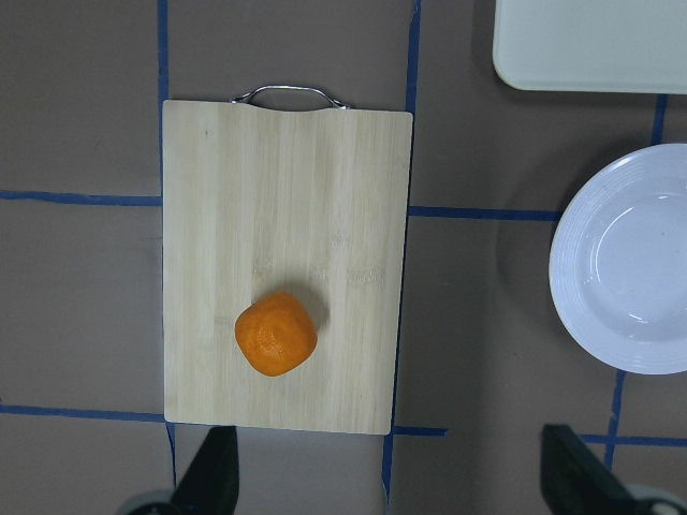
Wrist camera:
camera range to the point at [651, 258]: 49.0cm
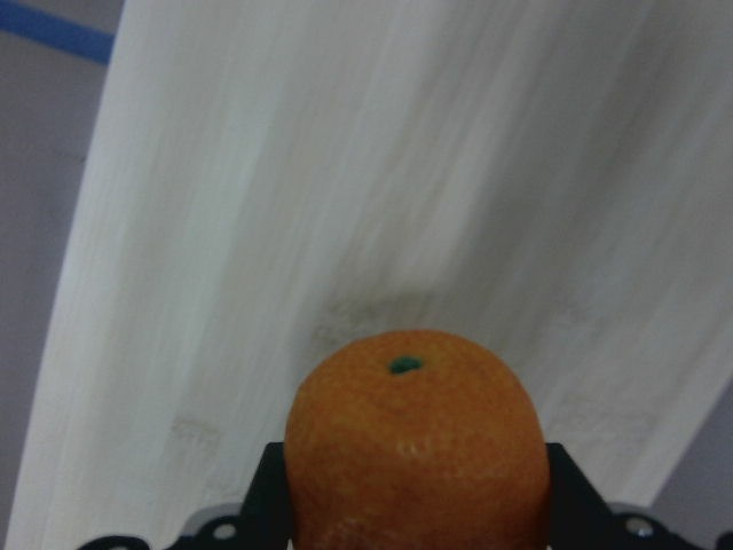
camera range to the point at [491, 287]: 18.3cm
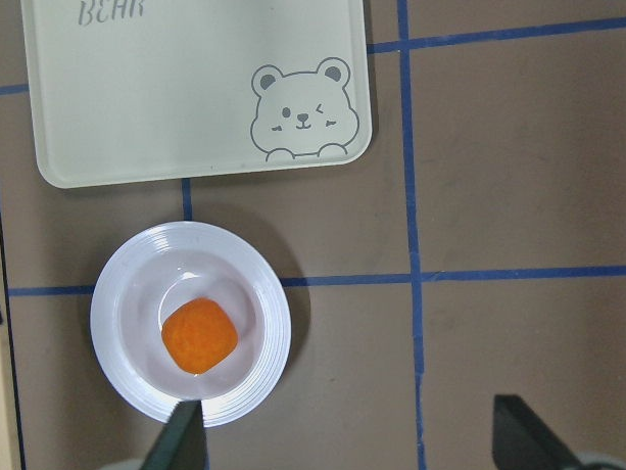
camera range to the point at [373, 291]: 50.1cm
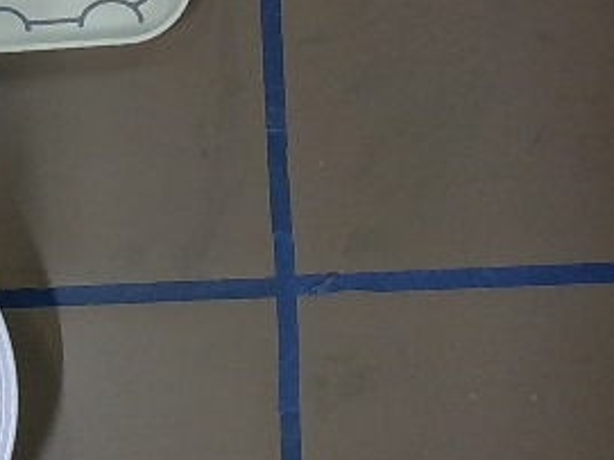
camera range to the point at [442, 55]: 51.9cm
